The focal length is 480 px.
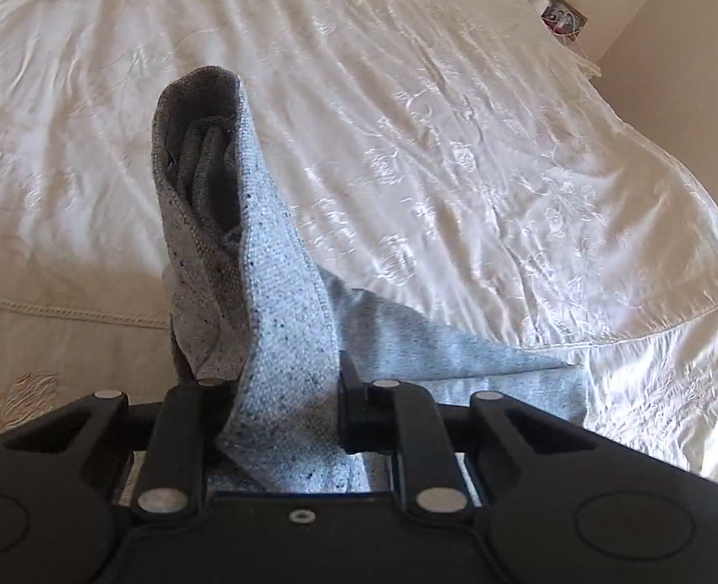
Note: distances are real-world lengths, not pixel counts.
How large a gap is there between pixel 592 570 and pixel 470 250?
0.52 metres

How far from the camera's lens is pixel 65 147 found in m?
0.35

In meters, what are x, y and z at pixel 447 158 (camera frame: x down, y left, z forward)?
(-0.183, -0.126, 0.632)

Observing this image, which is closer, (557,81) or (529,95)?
(529,95)

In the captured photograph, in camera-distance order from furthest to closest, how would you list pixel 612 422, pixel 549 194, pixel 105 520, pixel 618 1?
1. pixel 618 1
2. pixel 549 194
3. pixel 612 422
4. pixel 105 520

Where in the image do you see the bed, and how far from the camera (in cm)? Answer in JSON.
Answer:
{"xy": [46, 91], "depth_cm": 36.5}

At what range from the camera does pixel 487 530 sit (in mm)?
57

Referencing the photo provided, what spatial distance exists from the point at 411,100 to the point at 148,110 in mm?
410

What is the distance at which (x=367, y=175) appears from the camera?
0.53 meters

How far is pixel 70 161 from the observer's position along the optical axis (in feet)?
1.14

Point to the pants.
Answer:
[261, 281]

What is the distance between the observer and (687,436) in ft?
1.90

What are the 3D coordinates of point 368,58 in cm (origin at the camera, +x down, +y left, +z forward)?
(-37.7, -2.3, 69.9)

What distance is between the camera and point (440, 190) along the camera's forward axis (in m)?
0.58

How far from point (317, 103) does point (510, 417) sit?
54.0 centimetres

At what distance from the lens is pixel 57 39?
0.41 metres

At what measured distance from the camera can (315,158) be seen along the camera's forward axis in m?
0.50

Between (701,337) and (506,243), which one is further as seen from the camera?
(701,337)

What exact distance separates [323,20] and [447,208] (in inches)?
16.65
